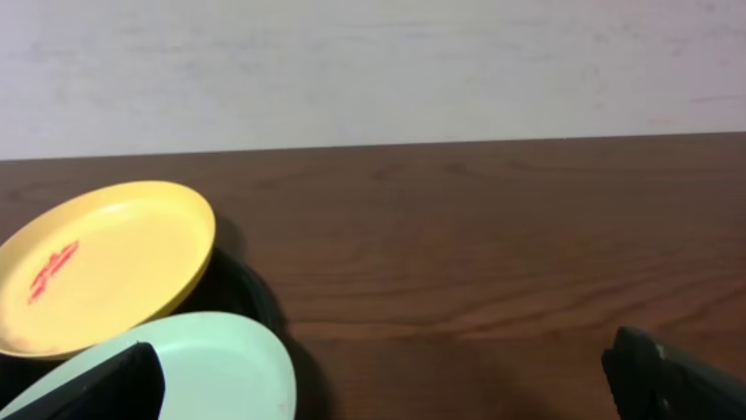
Input: How much more forward travel do the fingers need to be level with the yellow plate at pixel (98, 269)? Answer in centimetres. Leave out the unit.
Output: 24.7
Input: If I wanted my jaws lined up with the yellow plate at pixel (98, 269), how far would I slide sideways? Answer in centimetres.
Output: 23.0 to the left
